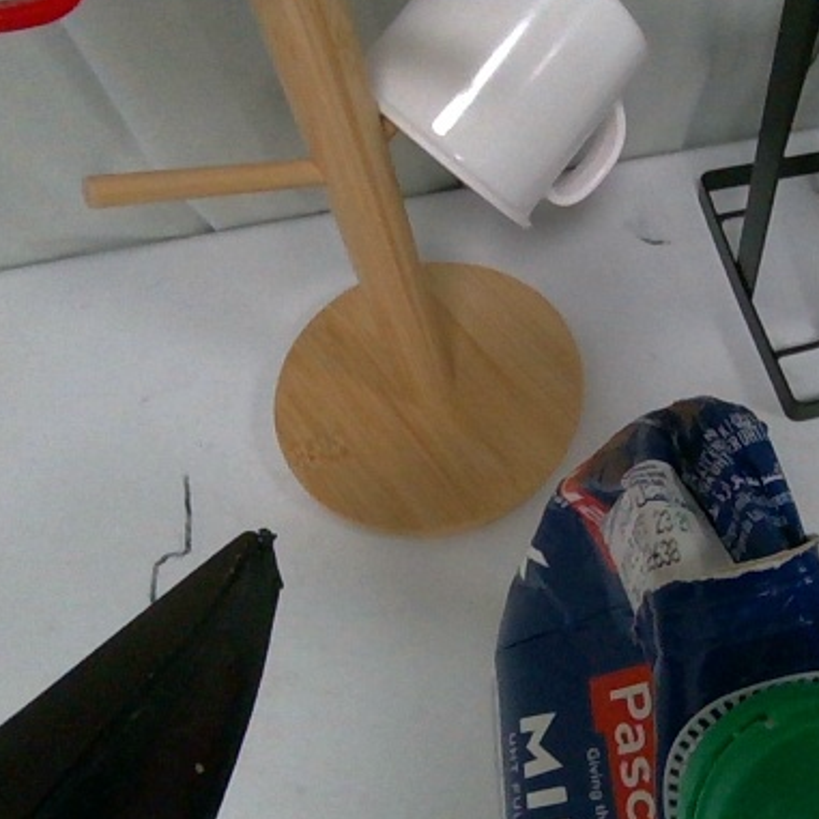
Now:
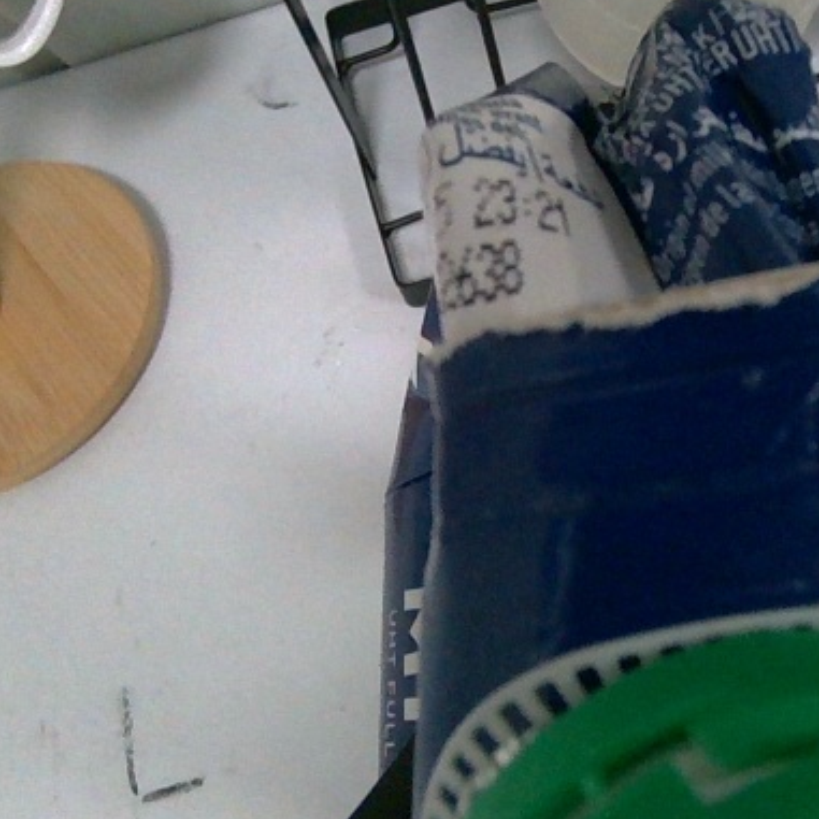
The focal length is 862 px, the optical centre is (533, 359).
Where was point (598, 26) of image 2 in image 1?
out of view
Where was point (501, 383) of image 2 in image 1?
moved
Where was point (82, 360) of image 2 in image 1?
[532, 432]
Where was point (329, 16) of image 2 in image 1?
[704, 176]
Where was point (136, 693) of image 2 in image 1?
hidden
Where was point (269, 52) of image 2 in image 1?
[641, 196]
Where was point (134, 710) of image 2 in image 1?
hidden
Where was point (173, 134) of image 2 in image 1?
[567, 254]
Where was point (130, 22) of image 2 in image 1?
hidden
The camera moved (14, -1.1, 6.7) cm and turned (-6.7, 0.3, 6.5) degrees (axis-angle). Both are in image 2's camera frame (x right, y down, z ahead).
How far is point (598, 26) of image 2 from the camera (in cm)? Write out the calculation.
In image 1: out of view, so can't triangulate
Depth: about 19.4 cm
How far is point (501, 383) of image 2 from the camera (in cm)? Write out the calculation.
In image 1: it moved, so can't triangulate
Depth: about 4.8 cm
